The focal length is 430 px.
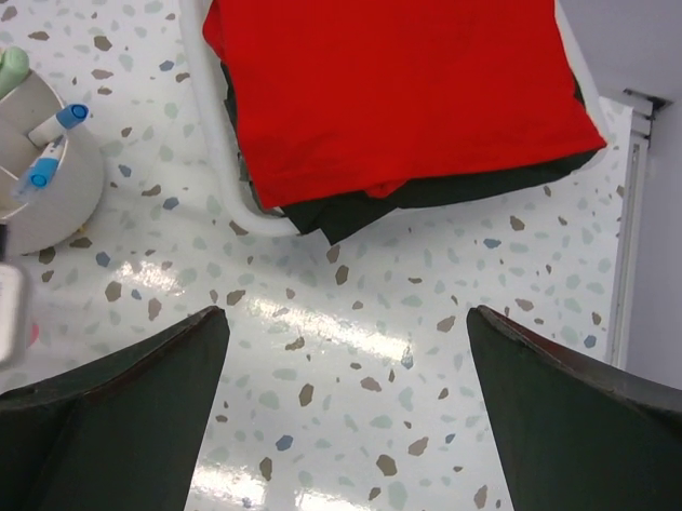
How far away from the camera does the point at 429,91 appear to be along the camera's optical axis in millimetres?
312

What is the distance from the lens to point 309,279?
1.382ft

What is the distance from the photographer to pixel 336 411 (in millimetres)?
393

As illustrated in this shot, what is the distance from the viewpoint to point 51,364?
374 millimetres

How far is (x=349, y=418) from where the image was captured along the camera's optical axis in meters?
0.392

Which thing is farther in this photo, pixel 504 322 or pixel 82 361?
pixel 82 361

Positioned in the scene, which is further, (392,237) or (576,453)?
(392,237)

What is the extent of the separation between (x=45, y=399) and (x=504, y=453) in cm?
10.8

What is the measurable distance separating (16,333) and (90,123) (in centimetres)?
33.8

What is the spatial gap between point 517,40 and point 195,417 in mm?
380

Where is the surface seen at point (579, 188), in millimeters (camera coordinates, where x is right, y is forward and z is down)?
(276, 484, -78)

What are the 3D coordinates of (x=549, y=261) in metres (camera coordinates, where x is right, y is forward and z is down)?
(0.227, 0.456, 0.007)

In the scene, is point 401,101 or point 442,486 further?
point 442,486

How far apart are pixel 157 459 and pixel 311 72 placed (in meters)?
0.259

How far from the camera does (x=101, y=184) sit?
0.393 meters

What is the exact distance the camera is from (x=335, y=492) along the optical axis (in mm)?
375

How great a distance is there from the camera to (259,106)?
0.284 metres

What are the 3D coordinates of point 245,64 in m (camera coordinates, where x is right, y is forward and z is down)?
(-0.063, 0.286, -0.128)

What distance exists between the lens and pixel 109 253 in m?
0.404

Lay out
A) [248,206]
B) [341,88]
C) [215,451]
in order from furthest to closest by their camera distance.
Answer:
[215,451] > [248,206] > [341,88]

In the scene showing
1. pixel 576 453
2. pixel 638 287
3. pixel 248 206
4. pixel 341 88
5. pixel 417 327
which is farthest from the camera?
pixel 638 287

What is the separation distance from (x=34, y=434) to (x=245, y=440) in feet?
1.147

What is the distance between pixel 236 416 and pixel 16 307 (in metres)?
0.252
